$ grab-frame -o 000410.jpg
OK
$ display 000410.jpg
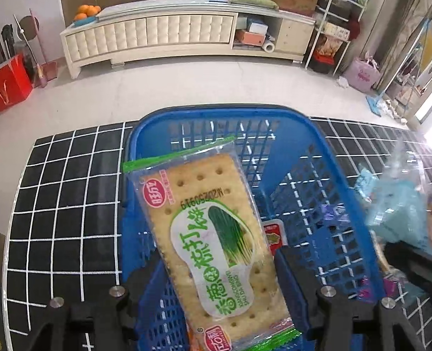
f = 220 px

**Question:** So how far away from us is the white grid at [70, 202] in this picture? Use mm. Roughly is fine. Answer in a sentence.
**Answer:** The camera sees the white grid at [70, 202] at a depth of 257 mm.

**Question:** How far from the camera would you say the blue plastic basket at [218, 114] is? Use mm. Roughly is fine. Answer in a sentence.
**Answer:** The camera is separated from the blue plastic basket at [218, 114] by 191 mm.

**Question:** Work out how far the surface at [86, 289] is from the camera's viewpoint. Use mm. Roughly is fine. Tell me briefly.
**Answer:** The surface at [86, 289] sits 197 mm from the camera.

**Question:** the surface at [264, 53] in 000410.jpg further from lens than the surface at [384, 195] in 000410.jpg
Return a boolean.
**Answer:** true

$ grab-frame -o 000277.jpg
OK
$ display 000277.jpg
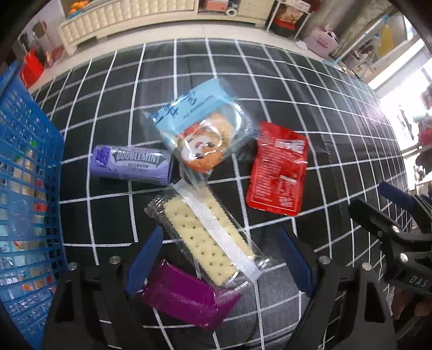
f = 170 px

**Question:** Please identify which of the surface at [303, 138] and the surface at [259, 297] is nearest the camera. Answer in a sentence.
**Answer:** Between the surface at [303, 138] and the surface at [259, 297], the one more in the foreground is the surface at [259, 297].

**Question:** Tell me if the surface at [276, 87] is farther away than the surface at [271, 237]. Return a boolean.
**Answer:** true

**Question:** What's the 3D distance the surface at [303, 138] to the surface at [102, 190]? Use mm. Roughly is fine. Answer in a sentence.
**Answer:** distance from the surface at [303, 138] to the surface at [102, 190] is roughly 209 mm

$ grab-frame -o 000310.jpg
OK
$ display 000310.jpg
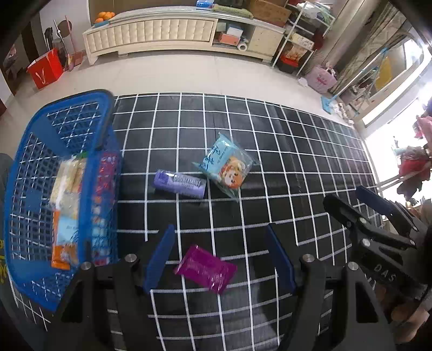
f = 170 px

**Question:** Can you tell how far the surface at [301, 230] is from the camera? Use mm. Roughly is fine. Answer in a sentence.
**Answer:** The distance between the camera and the surface at [301, 230] comes out to 270 mm.

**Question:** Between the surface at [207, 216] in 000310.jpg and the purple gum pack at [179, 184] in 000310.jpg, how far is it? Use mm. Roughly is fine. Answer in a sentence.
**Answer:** The purple gum pack at [179, 184] in 000310.jpg and the surface at [207, 216] in 000310.jpg sit about 65 mm from each other.

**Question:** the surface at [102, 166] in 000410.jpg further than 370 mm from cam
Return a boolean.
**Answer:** false

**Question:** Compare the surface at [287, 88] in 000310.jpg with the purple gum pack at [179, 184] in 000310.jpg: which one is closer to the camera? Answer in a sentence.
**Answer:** Of the surface at [287, 88] in 000310.jpg and the purple gum pack at [179, 184] in 000310.jpg, the lower depth value goes to the purple gum pack at [179, 184] in 000310.jpg.

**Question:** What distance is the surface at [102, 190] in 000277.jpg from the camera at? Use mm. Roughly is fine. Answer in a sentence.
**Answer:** The distance between the camera and the surface at [102, 190] in 000277.jpg comes out to 126 mm.

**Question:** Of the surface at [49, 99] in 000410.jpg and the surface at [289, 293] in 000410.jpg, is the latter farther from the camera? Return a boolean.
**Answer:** false

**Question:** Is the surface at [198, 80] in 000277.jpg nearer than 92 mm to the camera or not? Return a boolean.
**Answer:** false

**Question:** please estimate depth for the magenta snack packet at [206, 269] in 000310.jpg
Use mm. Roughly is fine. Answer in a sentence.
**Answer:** The magenta snack packet at [206, 269] in 000310.jpg is at a depth of 214 mm.

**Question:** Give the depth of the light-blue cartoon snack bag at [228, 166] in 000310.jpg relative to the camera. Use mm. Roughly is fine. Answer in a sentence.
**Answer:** Looking through the camera, the light-blue cartoon snack bag at [228, 166] in 000310.jpg is about 246 mm away.

